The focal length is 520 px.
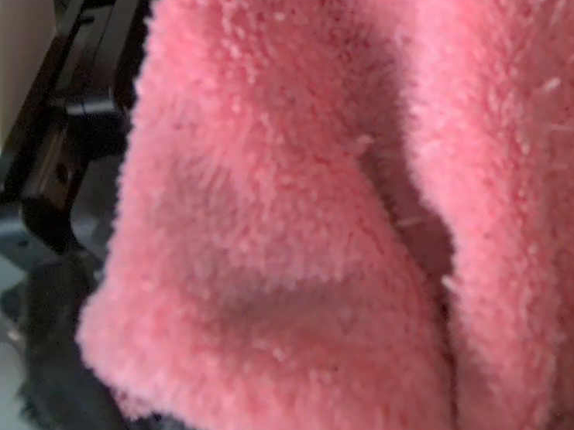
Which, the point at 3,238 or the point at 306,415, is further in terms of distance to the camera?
the point at 3,238

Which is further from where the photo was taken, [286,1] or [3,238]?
[3,238]

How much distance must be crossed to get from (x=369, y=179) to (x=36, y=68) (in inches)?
5.38

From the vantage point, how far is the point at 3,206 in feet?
0.559

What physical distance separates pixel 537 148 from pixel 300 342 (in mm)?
39

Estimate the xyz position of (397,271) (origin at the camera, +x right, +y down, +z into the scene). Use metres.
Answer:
(0.015, 0.007, 0.072)

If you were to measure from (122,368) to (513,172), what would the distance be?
0.178 ft

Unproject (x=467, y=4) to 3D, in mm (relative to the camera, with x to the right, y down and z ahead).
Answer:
(22, -25, 61)

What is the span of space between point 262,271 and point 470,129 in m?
0.033

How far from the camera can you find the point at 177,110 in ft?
0.250

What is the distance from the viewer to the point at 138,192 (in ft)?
0.263

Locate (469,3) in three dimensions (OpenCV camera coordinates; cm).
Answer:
(2.3, -2.5, 6.1)

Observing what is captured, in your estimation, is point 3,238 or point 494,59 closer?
point 494,59

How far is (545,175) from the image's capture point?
6.4 centimetres

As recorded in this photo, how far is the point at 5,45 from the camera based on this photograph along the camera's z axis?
154 millimetres

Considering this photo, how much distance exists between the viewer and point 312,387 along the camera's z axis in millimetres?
71

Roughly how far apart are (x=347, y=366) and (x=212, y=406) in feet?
0.054

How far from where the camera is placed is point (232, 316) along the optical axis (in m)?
0.076

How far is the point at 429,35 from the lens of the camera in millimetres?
65

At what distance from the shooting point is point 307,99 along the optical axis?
0.072 m

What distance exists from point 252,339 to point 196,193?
1.9 centimetres
